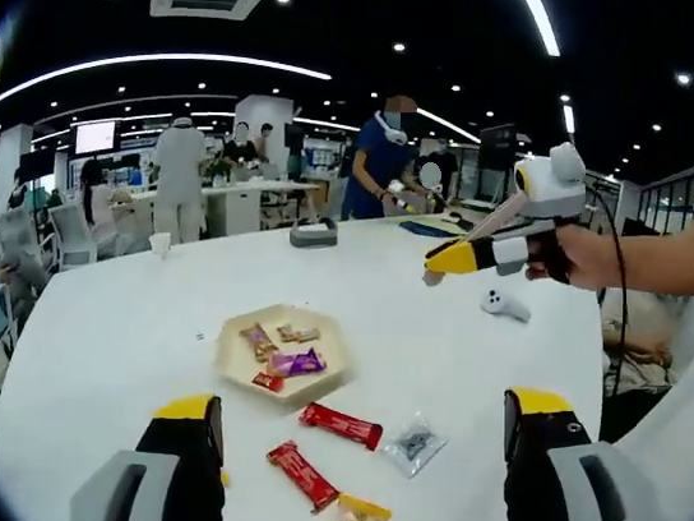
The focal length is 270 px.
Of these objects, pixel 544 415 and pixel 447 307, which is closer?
pixel 544 415

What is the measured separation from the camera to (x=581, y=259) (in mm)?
198

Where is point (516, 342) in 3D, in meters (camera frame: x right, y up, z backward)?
(0.341, -0.164, -0.451)

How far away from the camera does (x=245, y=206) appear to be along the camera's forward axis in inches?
105.53

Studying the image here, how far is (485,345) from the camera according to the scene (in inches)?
17.57

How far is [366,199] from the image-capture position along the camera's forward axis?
1568mm

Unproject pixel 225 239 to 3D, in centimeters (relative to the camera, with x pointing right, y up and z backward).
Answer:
(-45.4, 8.1, -93.6)

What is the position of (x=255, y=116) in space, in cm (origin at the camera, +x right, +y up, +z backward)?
(-195.7, 305.4, -495.0)

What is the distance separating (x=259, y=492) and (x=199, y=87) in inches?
228.32

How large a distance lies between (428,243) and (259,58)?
12.539 ft

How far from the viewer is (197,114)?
510.1cm

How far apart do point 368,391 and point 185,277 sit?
539mm

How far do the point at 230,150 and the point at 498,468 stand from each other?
13.978ft

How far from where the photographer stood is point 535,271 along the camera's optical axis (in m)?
0.260

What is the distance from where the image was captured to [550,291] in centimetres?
70.9

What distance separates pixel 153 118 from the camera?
4.384 meters

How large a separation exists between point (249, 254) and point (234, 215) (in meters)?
2.070

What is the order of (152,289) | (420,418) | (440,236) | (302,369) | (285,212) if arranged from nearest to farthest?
1. (420,418)
2. (302,369)
3. (152,289)
4. (440,236)
5. (285,212)

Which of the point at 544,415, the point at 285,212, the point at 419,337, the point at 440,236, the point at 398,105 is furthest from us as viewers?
the point at 285,212

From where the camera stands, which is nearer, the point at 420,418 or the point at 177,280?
the point at 420,418

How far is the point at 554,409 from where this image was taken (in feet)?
0.220

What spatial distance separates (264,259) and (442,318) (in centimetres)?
51.6

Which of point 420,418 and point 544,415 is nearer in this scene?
point 544,415
